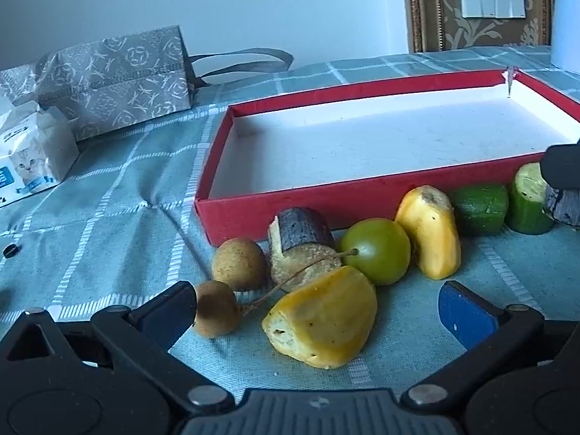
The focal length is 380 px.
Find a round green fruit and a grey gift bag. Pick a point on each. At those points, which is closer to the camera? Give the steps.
Round green fruit: pixel (376, 257), depth ~ 17.2 cm
Grey gift bag: pixel (122, 81), depth ~ 43.9 cm
Comparison: 17.2 < 43.9
Closer: round green fruit
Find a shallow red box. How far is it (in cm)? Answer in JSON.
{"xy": [273, 206], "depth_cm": 21.3}
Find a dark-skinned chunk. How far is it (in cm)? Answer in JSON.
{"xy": [300, 245], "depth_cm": 17.2}
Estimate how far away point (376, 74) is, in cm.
53.0
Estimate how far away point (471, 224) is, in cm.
19.9
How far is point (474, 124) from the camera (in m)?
0.334
